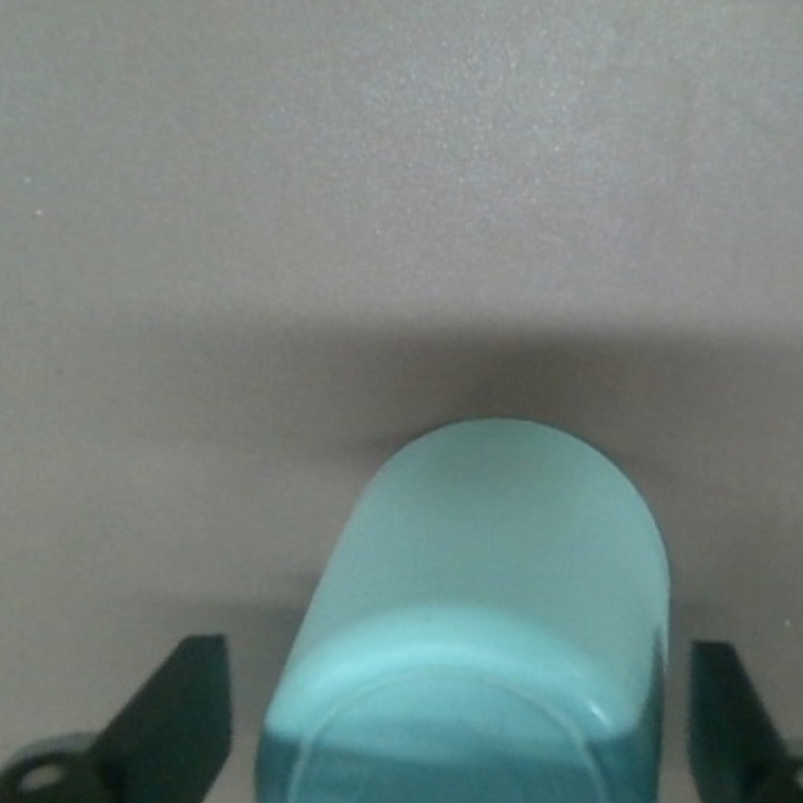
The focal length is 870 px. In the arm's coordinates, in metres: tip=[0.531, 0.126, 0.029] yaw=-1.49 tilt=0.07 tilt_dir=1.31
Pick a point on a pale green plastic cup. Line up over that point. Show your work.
Pale green plastic cup: at (462, 734)
Going straight down, the gripper lands at: (468, 671)
Offset right in the picture: about 0.006 m
Offset up in the picture: about 0.016 m (as if seen from straight overhead; perspective puts the point's pixel below the landing spot)
Picture right, in the arm's axes = (cos(yaw), sin(yaw)) = (cos(-1.49), sin(-1.49)) = (0.081, -0.997)
Picture up, in the arm's axes = (-sin(yaw), cos(yaw)) = (0.997, 0.081)
Move = offset right * picture right + offset up * picture up = 0.006 * (0.081, -0.997) + 0.016 * (0.997, 0.081) = (0.016, -0.005) m
New position = tip + move = (0.531, 0.126) + (0.016, -0.005) = (0.547, 0.121) m
Distance to move = sqrt(0.016^2 + (-0.005)^2) = 0.017 m
Lined up already (within 0.02 m)? 0.017 < 0.02, so yes
